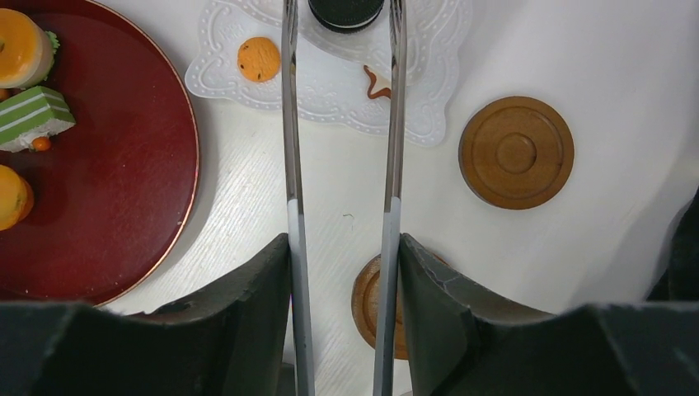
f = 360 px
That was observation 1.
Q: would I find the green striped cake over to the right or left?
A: left
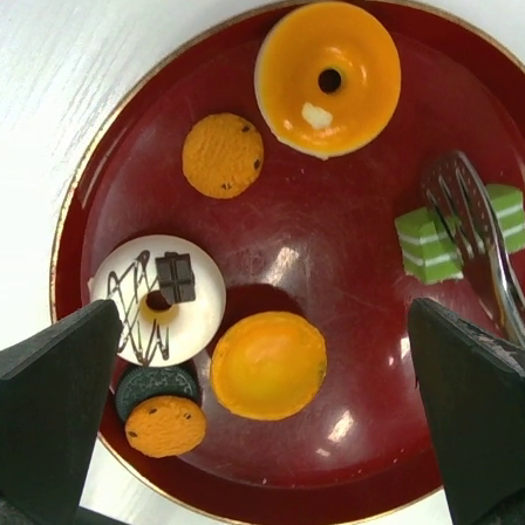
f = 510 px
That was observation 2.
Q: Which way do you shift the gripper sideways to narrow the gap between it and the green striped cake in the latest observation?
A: right
